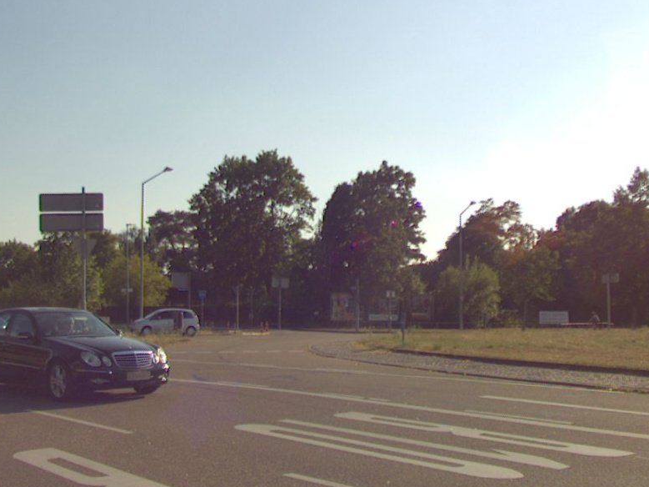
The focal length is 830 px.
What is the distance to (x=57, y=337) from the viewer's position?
48.8ft

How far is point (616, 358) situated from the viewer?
20.1m

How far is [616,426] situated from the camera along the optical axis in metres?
10.00

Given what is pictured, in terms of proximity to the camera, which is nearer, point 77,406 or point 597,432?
point 597,432

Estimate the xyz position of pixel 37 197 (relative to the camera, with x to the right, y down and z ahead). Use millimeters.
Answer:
(-9018, -1422, 25692)

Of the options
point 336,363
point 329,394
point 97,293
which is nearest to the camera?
point 329,394

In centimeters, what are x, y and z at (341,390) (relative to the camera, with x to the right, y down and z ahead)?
(29, 245, 1420)

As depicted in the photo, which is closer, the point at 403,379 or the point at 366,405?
the point at 366,405

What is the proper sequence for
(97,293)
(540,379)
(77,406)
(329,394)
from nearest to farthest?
(77,406) → (329,394) → (540,379) → (97,293)

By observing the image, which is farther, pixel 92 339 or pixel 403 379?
pixel 403 379

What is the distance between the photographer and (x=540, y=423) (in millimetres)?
10263

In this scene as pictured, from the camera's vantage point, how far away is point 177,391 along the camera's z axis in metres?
14.3

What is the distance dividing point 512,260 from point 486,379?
5571 centimetres

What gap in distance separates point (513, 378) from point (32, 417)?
9.12m

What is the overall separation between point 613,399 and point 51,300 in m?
49.3

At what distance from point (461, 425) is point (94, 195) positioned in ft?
60.8

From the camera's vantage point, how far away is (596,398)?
13.1 m

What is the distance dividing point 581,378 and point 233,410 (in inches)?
289

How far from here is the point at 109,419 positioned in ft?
35.5

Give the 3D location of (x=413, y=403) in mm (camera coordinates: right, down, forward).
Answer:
(1330, 2337, 12546)

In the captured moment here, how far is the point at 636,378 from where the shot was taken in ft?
51.3

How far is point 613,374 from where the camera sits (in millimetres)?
16259

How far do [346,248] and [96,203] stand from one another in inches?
2155
